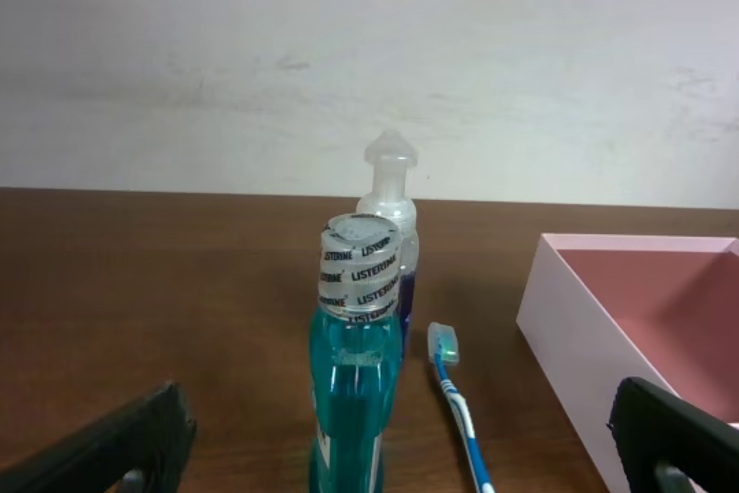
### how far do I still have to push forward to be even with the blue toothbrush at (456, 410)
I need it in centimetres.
15.7 cm or so.

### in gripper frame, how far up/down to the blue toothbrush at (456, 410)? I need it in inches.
The TCP, moving up or down in the end effector's frame to center on the blue toothbrush at (456, 410), needs to go 6.5 in down.

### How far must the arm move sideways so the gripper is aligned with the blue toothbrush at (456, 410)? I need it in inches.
Approximately 1.4 in right.

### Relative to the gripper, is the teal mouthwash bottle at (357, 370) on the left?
Yes

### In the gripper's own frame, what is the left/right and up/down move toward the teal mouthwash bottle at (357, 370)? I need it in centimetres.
Move the gripper 1.7 cm left and 4.1 cm down.

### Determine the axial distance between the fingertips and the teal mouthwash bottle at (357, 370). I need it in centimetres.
Around 5.6 cm forward.

